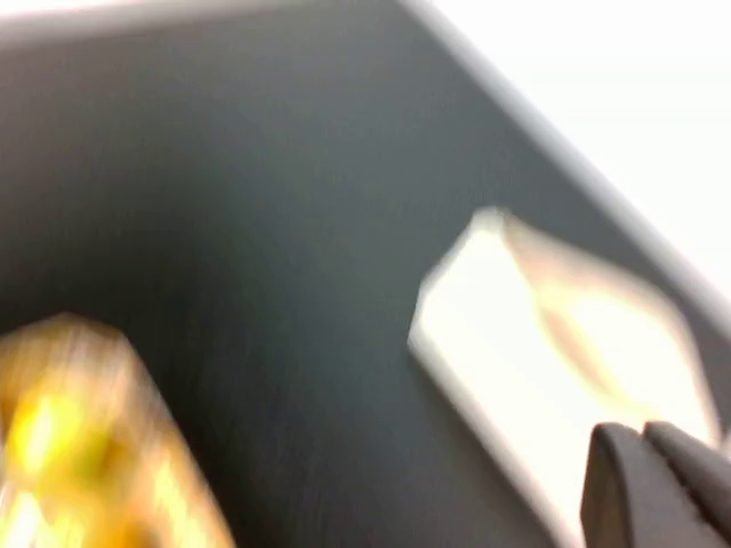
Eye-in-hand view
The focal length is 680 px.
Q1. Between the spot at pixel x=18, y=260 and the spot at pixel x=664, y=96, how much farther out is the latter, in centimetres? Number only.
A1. 14.0

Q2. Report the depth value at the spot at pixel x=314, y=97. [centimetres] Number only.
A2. 48.3

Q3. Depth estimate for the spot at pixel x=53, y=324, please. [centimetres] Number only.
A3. 37.7

